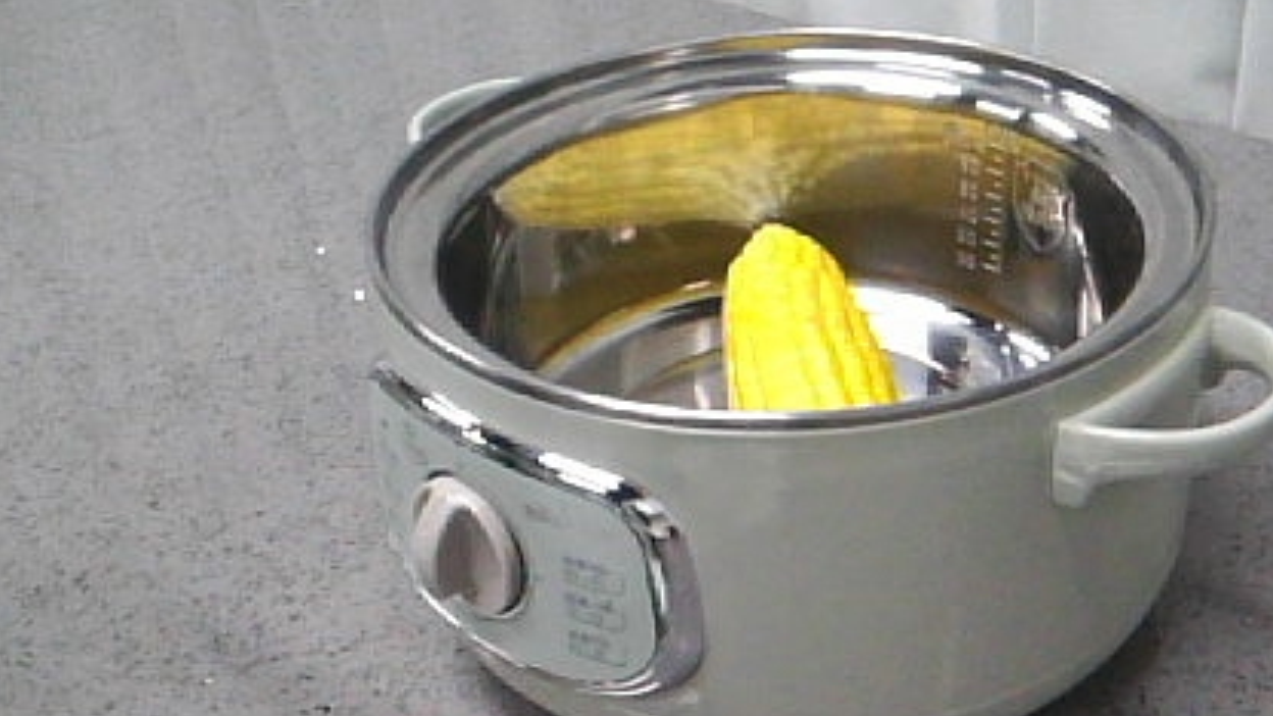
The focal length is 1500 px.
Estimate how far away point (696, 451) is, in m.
0.347
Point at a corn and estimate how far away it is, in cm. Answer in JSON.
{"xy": [806, 350], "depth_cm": 43.6}
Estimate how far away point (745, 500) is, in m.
0.353
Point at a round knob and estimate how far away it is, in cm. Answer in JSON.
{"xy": [466, 555], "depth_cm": 39.1}
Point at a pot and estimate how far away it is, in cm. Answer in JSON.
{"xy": [711, 585], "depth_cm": 36.6}
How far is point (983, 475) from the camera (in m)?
0.359
